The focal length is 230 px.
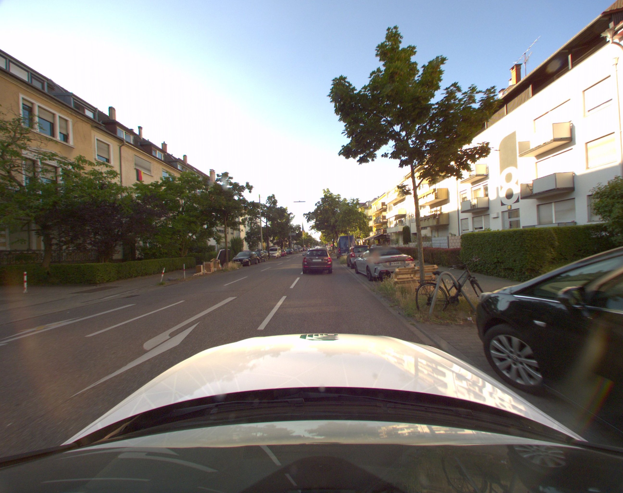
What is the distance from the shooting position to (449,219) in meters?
25.6

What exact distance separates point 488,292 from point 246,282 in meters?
9.88

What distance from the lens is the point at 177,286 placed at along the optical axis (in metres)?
11.5

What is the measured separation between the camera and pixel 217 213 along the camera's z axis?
20.3m

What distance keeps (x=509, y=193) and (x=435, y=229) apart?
11.7 m

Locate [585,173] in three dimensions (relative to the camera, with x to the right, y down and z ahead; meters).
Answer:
(14.37, -3.74, 12.40)

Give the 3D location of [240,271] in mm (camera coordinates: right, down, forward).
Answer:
(-5720, 1976, 17632)

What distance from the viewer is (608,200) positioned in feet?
29.0

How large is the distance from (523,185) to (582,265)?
1817cm

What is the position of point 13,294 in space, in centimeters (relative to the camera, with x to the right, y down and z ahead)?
(-1336, 213, 1030)

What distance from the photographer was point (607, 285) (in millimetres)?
1713

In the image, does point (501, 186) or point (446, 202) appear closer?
point (501, 186)

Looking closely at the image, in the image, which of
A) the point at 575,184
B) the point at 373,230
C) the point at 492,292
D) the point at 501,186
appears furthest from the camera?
the point at 373,230

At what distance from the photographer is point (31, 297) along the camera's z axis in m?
9.59

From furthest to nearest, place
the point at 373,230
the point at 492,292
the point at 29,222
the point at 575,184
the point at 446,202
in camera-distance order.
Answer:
the point at 373,230, the point at 446,202, the point at 575,184, the point at 29,222, the point at 492,292

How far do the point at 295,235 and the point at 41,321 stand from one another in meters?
56.3

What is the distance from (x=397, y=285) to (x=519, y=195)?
1608 centimetres

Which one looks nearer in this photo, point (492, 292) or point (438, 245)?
point (492, 292)

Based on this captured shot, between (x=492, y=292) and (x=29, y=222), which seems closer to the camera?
(x=492, y=292)

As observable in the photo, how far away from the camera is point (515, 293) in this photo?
8.07 ft

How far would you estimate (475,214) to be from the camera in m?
21.5

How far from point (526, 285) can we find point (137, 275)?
1792 centimetres

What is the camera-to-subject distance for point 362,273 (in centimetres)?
1171
